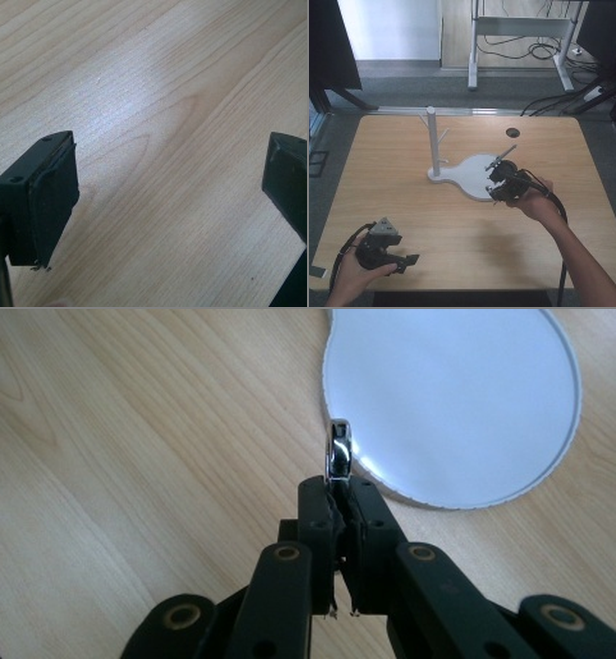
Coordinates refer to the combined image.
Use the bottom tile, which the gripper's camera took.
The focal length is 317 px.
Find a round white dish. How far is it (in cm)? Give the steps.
Location: (449, 390)
Opposite edges: (324, 409), (580, 409)
Size in pixels = 580 - 324 = 256 px
Actual size ≈ 16.7 cm
Distance = focal length × actual size / size in pixels = 317 × 16.7 / 256 = 20.7 cm
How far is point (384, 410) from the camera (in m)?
0.202
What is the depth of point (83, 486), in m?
0.205
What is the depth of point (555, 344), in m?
0.212
